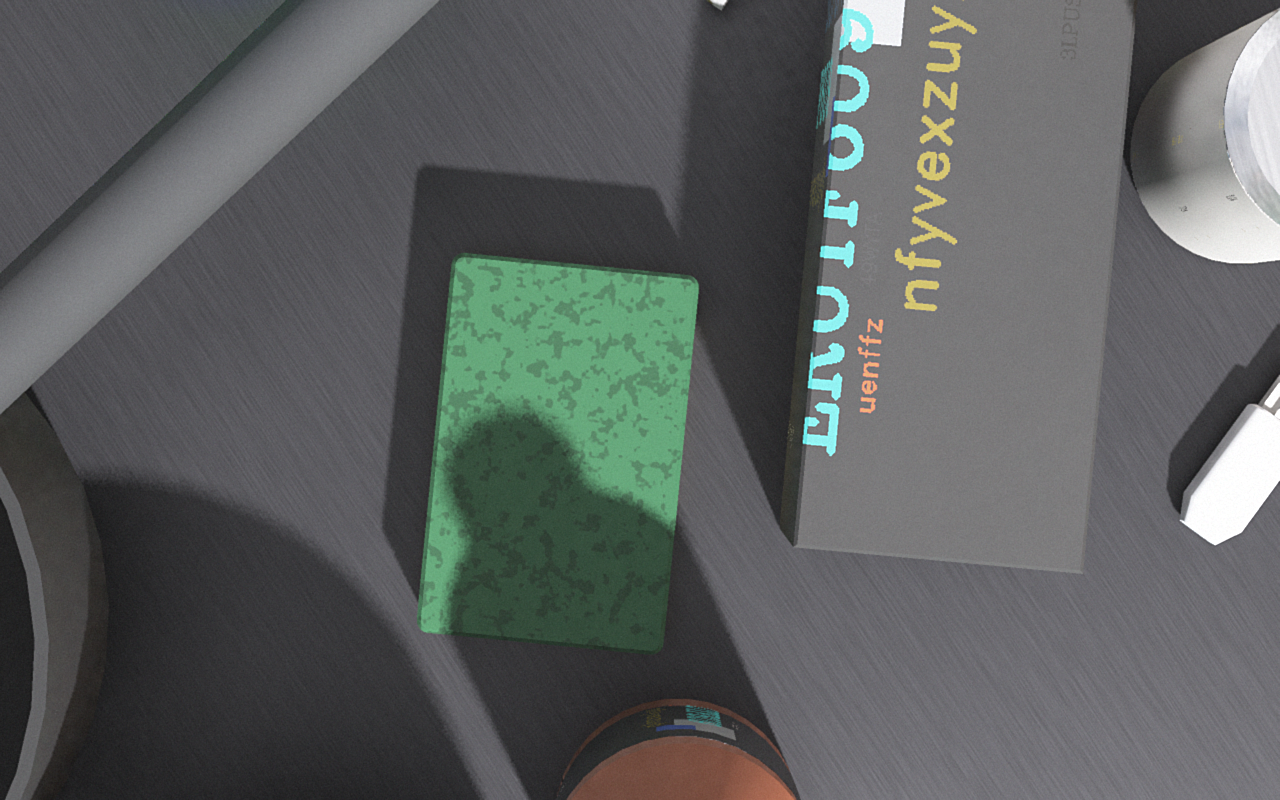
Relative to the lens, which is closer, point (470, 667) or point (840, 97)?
point (840, 97)

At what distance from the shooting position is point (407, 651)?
0.79 m

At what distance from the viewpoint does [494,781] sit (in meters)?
0.79

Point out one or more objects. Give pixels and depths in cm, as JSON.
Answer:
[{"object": "sponge", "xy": [557, 453], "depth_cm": 76.6}]

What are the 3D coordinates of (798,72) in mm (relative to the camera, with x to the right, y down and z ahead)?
(38, -79, 790)

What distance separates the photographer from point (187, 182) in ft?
2.24

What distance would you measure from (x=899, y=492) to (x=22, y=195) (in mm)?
228

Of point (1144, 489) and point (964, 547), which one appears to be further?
point (1144, 489)

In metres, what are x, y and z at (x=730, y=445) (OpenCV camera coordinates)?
(0.022, 0.011, 0.791)

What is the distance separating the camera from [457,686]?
793mm

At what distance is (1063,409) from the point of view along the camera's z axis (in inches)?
28.30

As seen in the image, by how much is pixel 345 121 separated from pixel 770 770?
193 millimetres

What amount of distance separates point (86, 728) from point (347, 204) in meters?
0.14

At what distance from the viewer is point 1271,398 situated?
0.78m

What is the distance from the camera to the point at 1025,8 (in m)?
0.72

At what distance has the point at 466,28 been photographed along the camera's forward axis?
78.9 cm

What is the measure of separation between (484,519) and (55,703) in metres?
0.11

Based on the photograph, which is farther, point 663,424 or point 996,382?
point 663,424
